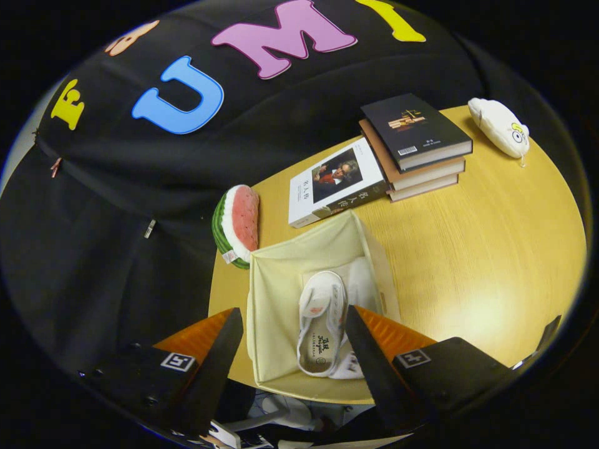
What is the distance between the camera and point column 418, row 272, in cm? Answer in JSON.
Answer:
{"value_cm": 32.4}
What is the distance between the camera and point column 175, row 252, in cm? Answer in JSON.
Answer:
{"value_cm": 93.0}
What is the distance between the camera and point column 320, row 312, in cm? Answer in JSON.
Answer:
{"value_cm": 34.3}
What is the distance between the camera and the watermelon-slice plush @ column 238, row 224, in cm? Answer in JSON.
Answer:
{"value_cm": 54.9}
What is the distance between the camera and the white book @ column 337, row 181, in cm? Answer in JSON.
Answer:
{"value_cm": 45.8}
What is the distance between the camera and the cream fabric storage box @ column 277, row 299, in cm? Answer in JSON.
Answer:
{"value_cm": 34.0}
